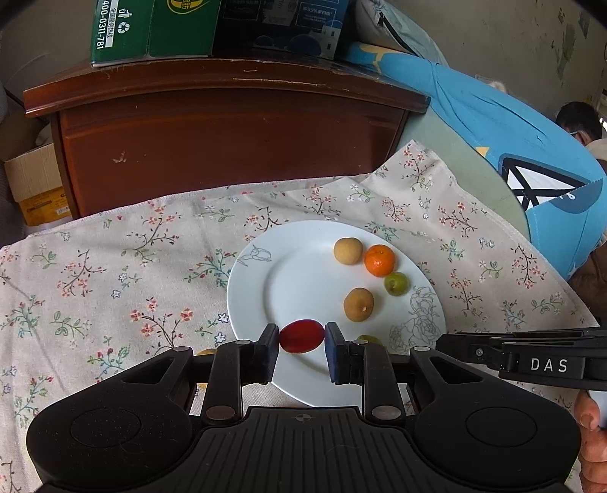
> Which one is closer to the lens, the brown wooden cabinet at (227, 145) or the red grape at (301, 335), in this image?
[1] the brown wooden cabinet [2] the red grape
2
> Am I right that the white plate at (296, 280) is closer to the camera than the surface at (491, 66), or not?
[1] Yes [2] No
1
> Where along the depth axis is the surface at (87, 349), counting from the camera?
[1] 166 millimetres [2] 278 millimetres
1
> Please report the distance between the lens and the blue fabric at (512, 152).
[1] 543 millimetres [2] 254 millimetres [3] 1160 millimetres
2
